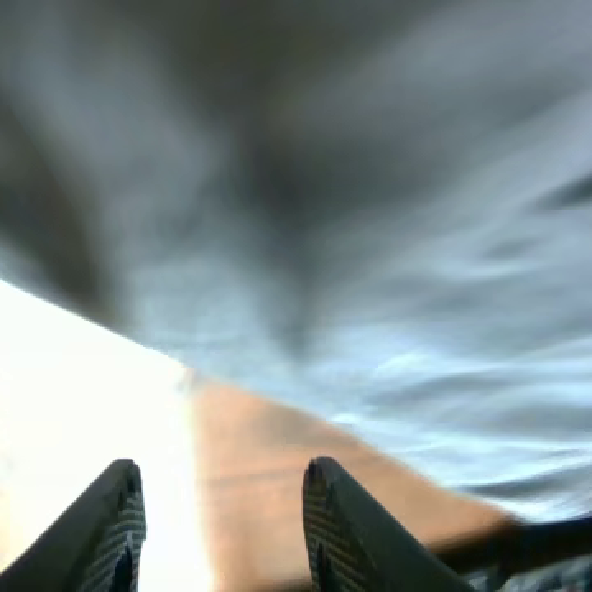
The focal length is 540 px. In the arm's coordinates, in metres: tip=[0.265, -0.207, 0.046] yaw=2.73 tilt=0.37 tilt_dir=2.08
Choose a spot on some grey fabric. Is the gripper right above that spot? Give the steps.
Grey fabric: pixel (390, 203)
Where the gripper would land: (153, 285)
Gap right in the image: about 0.065 m
Gap up in the image: about 0.015 m
Image right, in the arm's axes = (cos(yaw), sin(yaw)) = (cos(2.73), sin(2.73)) = (-0.916, 0.400)
Image up, in the arm's axes = (-sin(yaw), cos(yaw)) = (-0.400, -0.916)
Move = gap right * image right + gap up * image up = 0.065 * (-0.916, 0.400) + 0.015 * (-0.400, -0.916) = (-0.066, 0.012) m
Target = tip + move = (0.265, -0.207) + (-0.066, 0.012) = (0.199, -0.195) m
Length of the move = sqrt((-0.066)^2 + 0.012^2) = 0.067 m
Lined up (within 0.02 m)? 0.067 >= 0.02, so no
